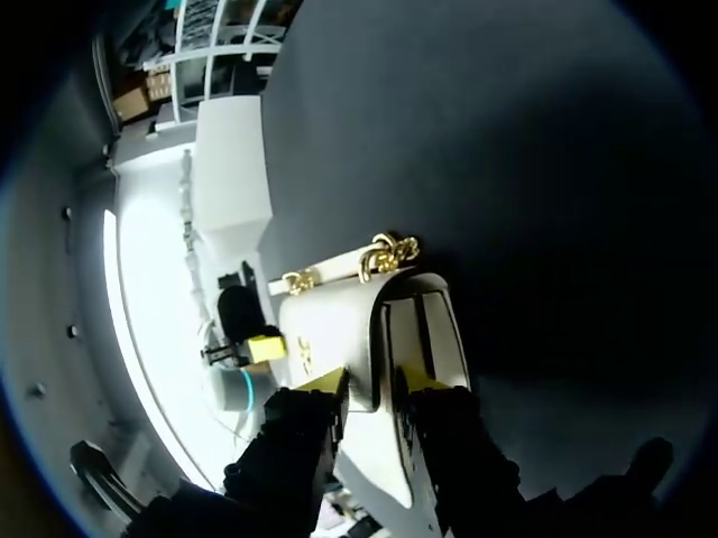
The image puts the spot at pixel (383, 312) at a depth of 11 centimeters.
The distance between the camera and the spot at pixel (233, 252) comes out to 60 centimeters.
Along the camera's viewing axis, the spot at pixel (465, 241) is 10 centimeters out.
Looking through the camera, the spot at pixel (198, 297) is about 159 centimeters away.
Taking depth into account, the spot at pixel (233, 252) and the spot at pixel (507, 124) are 69 centimeters apart.
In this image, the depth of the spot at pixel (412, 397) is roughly 8 centimeters.
